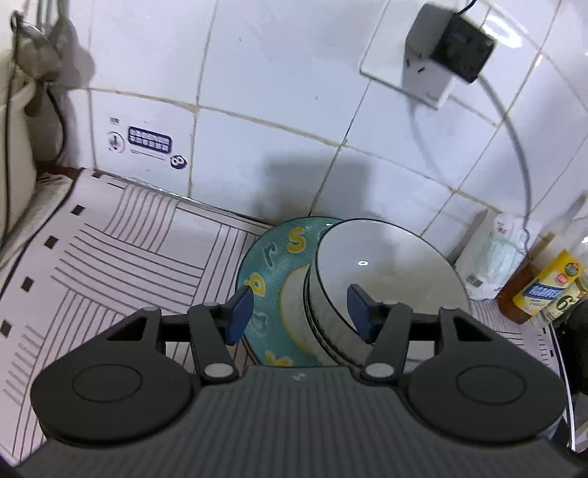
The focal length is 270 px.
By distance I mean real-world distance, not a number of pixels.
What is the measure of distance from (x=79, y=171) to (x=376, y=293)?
376 mm

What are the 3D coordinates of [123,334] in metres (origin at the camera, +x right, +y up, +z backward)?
(-0.055, -0.033, -0.070)

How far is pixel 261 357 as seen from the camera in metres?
0.182

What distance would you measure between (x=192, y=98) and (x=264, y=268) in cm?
18.1

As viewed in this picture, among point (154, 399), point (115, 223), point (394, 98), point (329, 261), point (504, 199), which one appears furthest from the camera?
point (504, 199)

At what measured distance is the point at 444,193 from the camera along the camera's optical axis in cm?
29.2

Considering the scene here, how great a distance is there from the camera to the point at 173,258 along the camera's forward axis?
0.259m

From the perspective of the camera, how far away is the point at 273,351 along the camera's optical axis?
195 mm

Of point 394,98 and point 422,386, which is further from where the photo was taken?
point 394,98

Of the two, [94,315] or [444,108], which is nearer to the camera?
[94,315]

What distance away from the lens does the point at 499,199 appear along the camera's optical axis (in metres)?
0.288

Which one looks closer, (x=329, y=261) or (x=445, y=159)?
(x=329, y=261)

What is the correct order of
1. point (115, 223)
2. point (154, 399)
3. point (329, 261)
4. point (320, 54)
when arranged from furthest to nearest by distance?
point (115, 223)
point (320, 54)
point (329, 261)
point (154, 399)

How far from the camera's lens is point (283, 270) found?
26.1 centimetres

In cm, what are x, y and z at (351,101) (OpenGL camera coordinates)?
(5.1, 12.0, -23.3)

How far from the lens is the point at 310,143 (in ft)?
0.874

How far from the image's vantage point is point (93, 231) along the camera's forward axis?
24.0 cm

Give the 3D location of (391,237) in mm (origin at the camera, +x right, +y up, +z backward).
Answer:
(67, -4, -187)

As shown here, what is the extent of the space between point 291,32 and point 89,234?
0.933 feet

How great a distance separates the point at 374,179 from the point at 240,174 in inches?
5.79

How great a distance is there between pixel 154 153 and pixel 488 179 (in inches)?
15.74

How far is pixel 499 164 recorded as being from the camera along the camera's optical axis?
255mm

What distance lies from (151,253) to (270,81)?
8.06 inches
